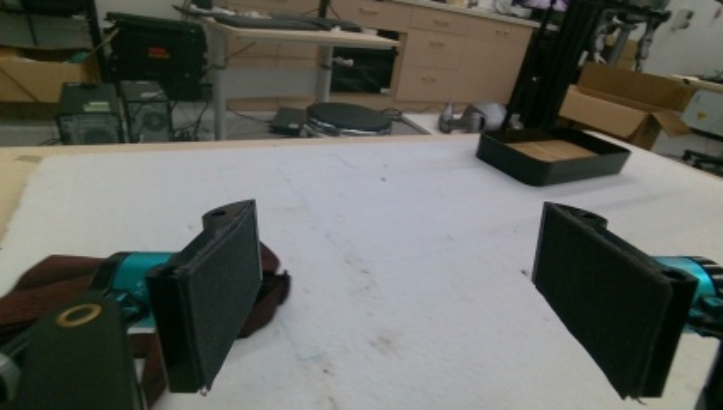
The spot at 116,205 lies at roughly 10.2 in from the camera.
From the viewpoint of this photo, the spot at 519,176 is 16.1 in away.
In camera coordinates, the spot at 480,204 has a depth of 13.6 in.
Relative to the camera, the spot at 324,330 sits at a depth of 7.5 in.
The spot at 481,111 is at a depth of 98.6 in.
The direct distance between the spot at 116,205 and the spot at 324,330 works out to 7.1 in.
